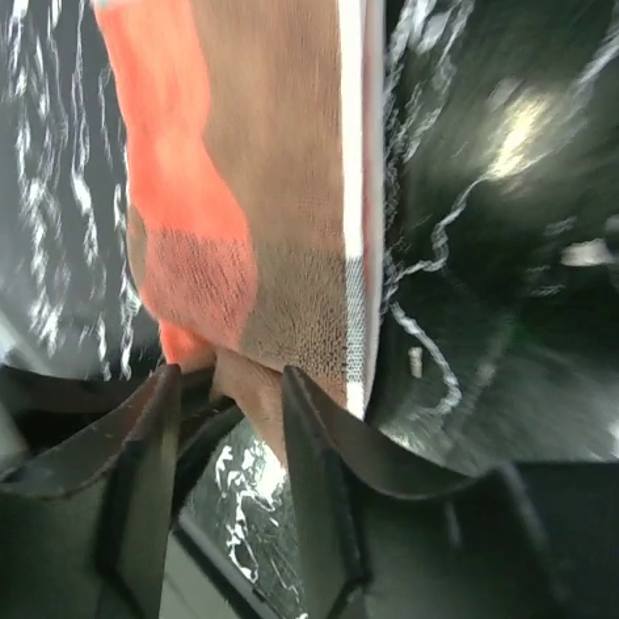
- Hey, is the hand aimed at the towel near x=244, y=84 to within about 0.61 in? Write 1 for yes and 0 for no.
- 0
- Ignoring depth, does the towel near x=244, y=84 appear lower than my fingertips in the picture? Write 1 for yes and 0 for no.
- 0.
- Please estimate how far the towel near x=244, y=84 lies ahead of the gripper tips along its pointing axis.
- 102 mm from the fingertips.
